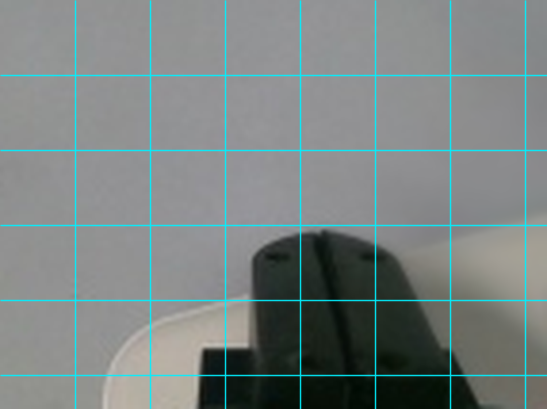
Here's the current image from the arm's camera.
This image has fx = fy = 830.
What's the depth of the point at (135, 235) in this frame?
Close to 16.2 cm.

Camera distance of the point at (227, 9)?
17.7 cm or so.

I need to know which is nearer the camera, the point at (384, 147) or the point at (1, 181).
The point at (384, 147) is in front.

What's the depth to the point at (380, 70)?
Its depth is about 16.0 cm.

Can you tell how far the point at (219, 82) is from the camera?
17.0 cm from the camera.

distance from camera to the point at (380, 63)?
Looks like 16.1 cm.

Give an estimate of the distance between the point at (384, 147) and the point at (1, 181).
That's roughly 8.3 cm.

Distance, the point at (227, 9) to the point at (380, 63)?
Roughly 3.7 cm in a straight line.

